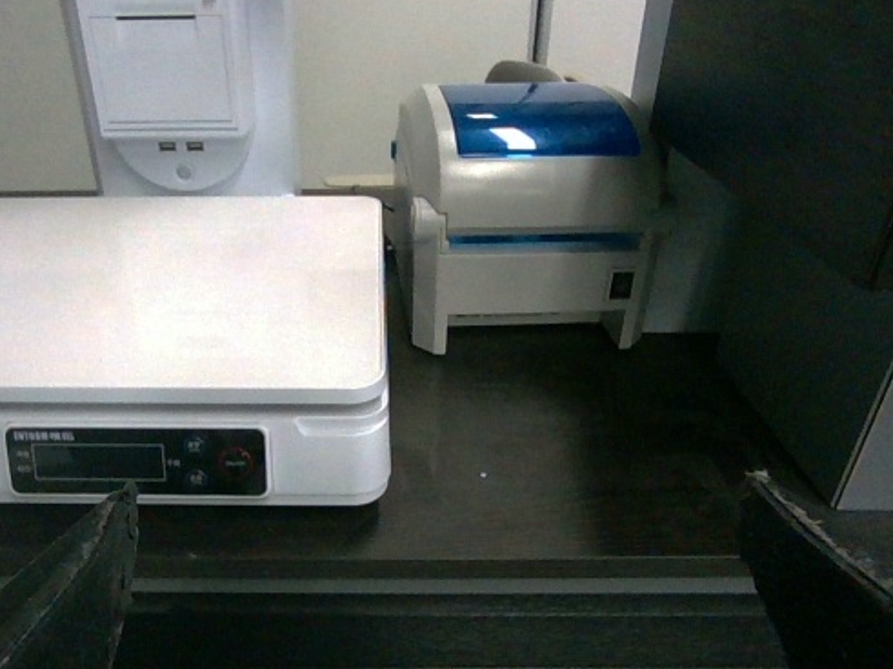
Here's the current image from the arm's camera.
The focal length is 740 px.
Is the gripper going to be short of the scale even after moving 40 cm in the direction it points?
No.
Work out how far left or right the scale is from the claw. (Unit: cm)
About 7.8 cm to the left, I think.
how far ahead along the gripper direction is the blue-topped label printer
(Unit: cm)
Around 41.3 cm forward.
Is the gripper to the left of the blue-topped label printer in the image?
Yes.
